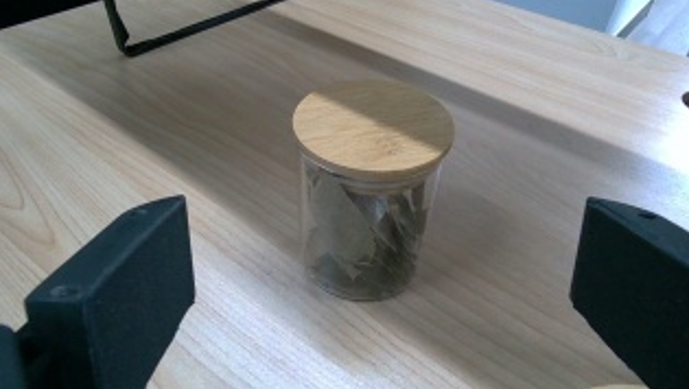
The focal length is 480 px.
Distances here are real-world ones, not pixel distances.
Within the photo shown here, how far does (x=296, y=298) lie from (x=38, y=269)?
134 millimetres

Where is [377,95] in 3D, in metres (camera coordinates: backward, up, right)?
(-0.215, 0.045, 0.015)

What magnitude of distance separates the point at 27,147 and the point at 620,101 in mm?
441

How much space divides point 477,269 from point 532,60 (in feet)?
0.851

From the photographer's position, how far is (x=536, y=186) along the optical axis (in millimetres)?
303

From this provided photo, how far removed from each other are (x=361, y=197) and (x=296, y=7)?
0.378 m

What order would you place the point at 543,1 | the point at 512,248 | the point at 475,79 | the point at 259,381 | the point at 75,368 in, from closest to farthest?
the point at 75,368, the point at 259,381, the point at 512,248, the point at 475,79, the point at 543,1

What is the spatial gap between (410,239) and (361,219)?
0.030 metres

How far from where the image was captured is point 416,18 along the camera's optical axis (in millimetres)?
489

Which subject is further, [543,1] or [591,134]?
[543,1]

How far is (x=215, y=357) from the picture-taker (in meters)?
0.210

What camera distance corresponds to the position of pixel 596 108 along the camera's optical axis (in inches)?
14.68

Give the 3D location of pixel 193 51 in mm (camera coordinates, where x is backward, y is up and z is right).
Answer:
(-422, 128, -135)

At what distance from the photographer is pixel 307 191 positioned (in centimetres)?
20.3

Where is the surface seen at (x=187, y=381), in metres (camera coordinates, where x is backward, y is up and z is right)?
(-0.201, -0.080, -0.067)

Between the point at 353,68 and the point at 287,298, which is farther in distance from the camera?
the point at 353,68

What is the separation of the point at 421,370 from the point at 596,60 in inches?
14.09

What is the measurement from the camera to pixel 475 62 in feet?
1.389

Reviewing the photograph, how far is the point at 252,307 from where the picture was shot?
0.229 meters

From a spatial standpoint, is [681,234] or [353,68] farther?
[353,68]

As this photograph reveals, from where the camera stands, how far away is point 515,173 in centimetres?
31.0

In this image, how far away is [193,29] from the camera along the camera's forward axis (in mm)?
448

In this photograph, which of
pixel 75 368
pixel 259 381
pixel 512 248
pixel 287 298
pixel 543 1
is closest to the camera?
pixel 75 368
